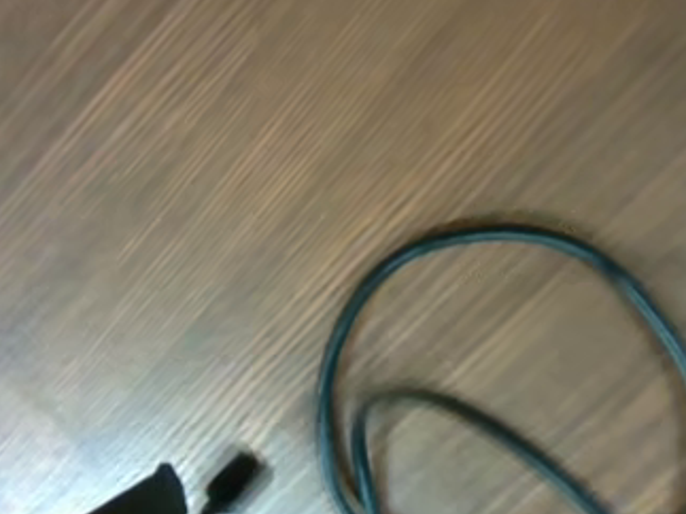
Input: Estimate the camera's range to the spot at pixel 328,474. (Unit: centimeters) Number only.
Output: 25.8
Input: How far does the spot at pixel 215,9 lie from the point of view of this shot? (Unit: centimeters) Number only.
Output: 26.8
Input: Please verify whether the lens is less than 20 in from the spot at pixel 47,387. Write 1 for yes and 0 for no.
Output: 1
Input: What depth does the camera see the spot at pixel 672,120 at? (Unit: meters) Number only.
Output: 0.220
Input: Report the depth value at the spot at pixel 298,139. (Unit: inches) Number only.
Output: 10.2
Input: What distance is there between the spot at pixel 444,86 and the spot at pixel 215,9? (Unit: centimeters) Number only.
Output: 9.2
